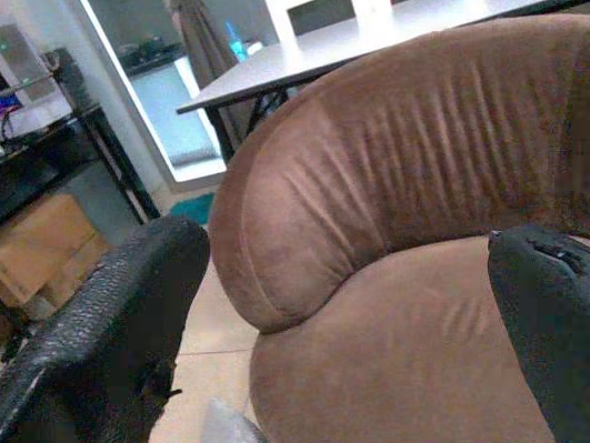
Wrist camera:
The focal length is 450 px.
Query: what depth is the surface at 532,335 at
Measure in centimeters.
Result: 8.1 cm
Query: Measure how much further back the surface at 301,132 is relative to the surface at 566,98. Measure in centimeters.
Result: 15.1 cm
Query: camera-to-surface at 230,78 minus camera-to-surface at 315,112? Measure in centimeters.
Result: 41.5 cm
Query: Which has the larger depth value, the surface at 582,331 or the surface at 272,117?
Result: the surface at 272,117
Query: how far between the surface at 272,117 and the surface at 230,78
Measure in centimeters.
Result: 45.5 cm
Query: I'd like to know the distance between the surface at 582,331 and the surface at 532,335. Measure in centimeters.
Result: 1.6 cm
